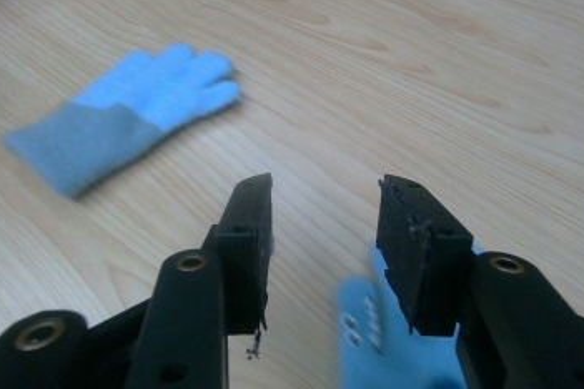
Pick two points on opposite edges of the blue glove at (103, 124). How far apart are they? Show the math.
Actual span: about 12.8 cm
Edges: (32, 167), (220, 55)
Apparent span = sqrt((220 - 32)^2 + (167 - 55)^2) = 219 px
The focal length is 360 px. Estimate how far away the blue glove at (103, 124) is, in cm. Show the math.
Depth = focal length * actual span / apparent span = 360 * 12.8 / 219 = 21.0 cm
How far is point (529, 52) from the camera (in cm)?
25.4
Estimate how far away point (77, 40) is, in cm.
25.9
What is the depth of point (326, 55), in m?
0.252
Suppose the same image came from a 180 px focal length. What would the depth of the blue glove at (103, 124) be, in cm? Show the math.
Depth = focal length * actual span / apparent span = 180 * 12.8 / 219 = 10.5 cm
